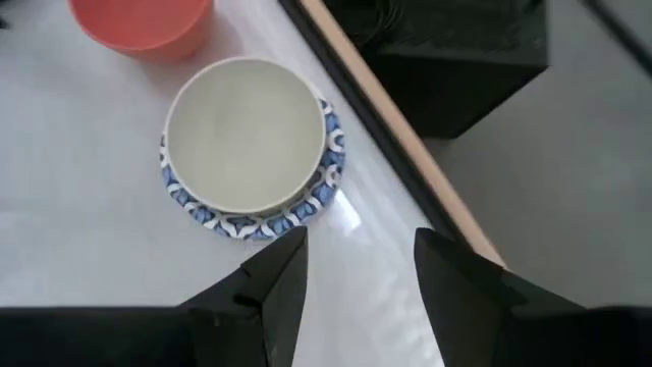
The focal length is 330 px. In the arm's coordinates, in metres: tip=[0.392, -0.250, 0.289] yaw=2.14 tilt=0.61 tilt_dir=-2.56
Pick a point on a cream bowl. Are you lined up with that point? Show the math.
Cream bowl: pixel (245, 133)
Where the gripper would land if lowered straight down: (340, 264)
Error right in the image ≈ -0.108 m
Error up in the image ≈ 0.144 m
Image right, in the arm's axes = (cos(yaw), sin(yaw)) = (cos(2.14), sin(2.14)) = (-0.539, 0.842)
Image up, in the arm's axes = (-sin(yaw), cos(yaw)) = (-0.842, -0.539)
Move = error right * image right + error up * image up = -0.108 * (-0.539, 0.842) + 0.144 * (-0.842, -0.539) = (-0.063, -0.169) m
Goal = tip + move = (0.392, -0.250) + (-0.063, -0.169) = (0.329, -0.419) m
Length of the move = sqrt((-0.063)^2 + (-0.169)^2) = 0.180 m
Lined up (within 0.02 m)? 0.180 >= 0.02, so no
